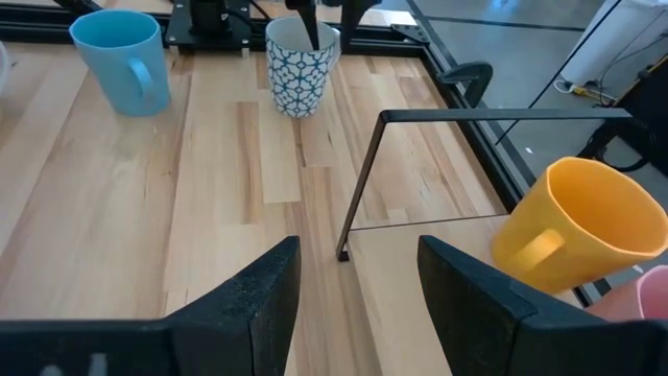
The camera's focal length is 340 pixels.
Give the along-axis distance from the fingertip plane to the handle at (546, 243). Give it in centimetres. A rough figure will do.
Roughly 11 centimeters
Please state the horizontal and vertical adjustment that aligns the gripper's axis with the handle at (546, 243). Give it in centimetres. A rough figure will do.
14 centimeters right, then 6 centimeters down
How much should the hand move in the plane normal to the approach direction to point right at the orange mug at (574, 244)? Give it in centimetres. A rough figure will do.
16 centimeters right, then 6 centimeters down
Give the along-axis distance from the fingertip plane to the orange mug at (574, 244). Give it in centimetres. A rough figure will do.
Roughly 11 centimeters
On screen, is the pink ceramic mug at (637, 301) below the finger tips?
Yes
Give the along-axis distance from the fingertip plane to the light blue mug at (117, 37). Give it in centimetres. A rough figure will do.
Roughly 35 centimeters
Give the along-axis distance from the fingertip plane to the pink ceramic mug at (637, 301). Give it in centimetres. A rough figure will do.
Roughly 6 centimeters
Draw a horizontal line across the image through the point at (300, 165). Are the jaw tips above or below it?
Below
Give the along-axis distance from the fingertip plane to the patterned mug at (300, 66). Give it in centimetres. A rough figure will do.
Roughly 33 centimeters
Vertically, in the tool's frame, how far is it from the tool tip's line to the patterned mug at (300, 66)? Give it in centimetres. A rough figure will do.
5 centimeters up
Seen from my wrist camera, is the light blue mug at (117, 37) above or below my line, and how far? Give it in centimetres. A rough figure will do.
9 centimeters up
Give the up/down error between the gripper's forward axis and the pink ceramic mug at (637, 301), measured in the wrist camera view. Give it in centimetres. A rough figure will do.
7 centimeters down
